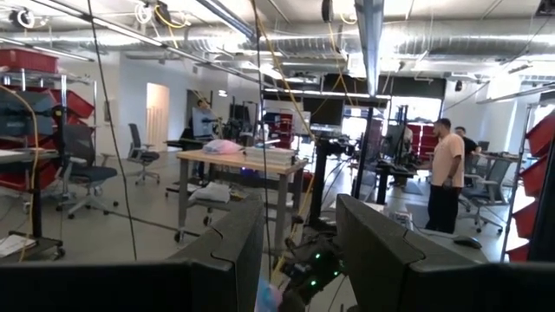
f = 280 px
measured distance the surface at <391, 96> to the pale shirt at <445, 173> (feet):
7.0
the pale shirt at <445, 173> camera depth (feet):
10.3
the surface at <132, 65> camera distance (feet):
17.2
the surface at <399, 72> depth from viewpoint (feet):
15.8
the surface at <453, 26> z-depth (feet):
11.9
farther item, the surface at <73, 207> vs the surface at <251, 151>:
surface at <73, 207>
